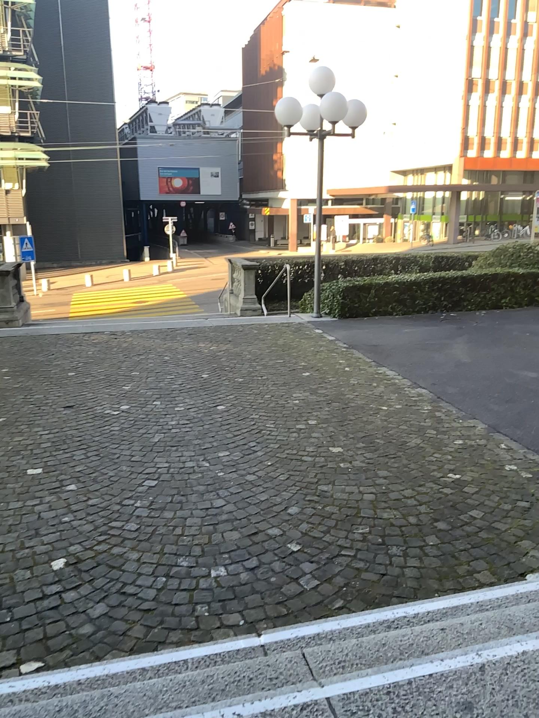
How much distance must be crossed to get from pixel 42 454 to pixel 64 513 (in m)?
1.05

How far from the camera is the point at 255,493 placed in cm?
418

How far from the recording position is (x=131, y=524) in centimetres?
374

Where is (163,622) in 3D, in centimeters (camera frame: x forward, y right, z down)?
(286, -51, 130)

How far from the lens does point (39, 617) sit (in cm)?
286

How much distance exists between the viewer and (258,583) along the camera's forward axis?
319 centimetres

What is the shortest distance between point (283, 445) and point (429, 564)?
6.08 feet

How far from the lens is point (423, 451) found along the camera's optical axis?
488cm

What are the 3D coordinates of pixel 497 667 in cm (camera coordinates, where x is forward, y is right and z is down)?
(201, 77, 107)

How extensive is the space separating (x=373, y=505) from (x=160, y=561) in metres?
1.48

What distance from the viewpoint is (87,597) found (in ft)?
9.92

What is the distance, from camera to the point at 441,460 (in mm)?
4707

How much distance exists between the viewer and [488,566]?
130 inches

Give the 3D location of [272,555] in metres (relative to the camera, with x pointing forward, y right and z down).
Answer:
(3.44, 0.02, 1.18)

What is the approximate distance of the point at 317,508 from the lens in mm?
3986
